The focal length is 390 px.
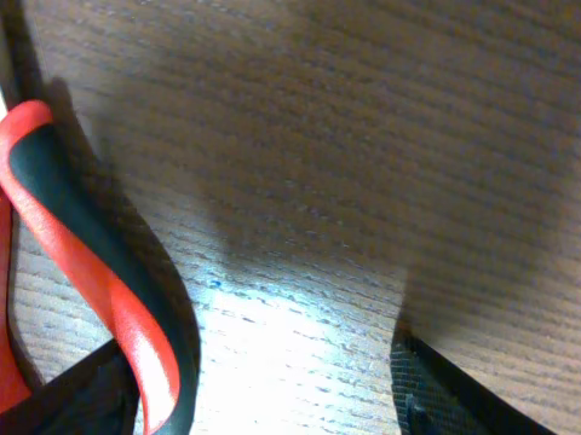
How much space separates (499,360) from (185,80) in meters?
0.098

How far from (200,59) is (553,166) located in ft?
0.240

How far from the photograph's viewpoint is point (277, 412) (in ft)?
0.340

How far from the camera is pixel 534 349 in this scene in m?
0.099

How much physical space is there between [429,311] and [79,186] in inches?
3.23

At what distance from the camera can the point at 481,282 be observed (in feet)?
0.300

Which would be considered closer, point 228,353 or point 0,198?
point 0,198

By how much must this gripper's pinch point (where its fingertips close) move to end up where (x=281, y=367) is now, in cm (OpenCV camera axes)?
(0.4, 0.4, 0.3)

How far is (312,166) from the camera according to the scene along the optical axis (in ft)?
0.262

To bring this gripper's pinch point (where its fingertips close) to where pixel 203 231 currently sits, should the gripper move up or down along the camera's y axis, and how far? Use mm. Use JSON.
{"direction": "up", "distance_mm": 31}

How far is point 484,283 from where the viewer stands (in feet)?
0.300

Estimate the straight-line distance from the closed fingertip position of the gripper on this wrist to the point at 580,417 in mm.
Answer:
86

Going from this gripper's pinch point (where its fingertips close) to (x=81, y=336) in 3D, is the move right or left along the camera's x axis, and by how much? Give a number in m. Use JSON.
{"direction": "left", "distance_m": 0.045}

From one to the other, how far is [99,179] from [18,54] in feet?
0.087

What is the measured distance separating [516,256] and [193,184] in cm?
7.2

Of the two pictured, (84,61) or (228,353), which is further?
(228,353)

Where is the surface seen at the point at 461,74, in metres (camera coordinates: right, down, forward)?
(0.032, -0.027, 0.075)

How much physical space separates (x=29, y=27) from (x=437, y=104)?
0.252 feet

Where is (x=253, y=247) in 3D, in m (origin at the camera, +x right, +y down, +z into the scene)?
(-0.008, 0.006, 0.086)

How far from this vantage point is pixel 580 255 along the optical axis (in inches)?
3.54

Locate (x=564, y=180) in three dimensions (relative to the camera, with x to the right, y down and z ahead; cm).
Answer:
(5.6, -0.8, 8.3)

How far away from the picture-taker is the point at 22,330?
0.299ft

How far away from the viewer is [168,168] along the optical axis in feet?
0.258

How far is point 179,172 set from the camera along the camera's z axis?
3.11 inches
